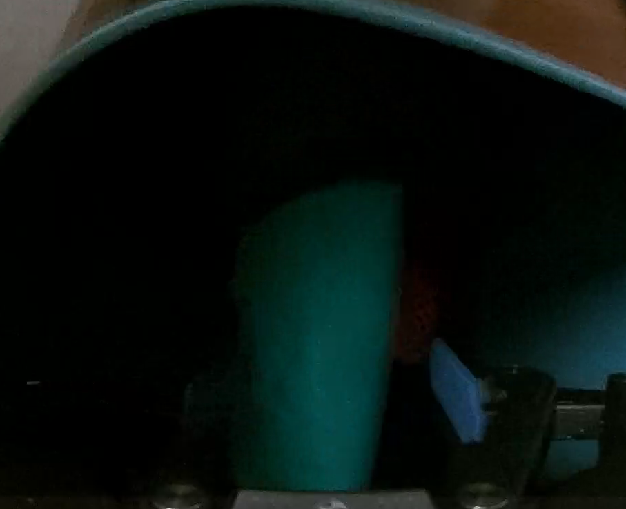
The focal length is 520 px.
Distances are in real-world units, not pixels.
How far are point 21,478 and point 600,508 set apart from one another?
0.258 ft

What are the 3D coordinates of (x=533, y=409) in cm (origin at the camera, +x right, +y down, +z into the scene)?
(3.9, 2.9, 8.4)

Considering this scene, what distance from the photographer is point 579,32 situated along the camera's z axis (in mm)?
553

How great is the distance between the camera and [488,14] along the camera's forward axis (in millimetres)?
535

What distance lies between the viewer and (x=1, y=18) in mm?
277

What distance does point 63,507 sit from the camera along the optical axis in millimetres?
55

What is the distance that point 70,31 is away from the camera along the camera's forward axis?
1.294 feet

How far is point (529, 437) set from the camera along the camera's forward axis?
75 mm

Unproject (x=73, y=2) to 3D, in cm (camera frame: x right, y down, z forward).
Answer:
(-21.9, -22.2, 38.4)

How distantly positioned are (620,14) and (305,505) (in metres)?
0.782

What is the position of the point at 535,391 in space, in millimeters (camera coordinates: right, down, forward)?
(43, 27, 90)

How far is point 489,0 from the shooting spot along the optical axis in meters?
0.544

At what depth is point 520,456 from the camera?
69 mm

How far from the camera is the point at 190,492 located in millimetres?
62
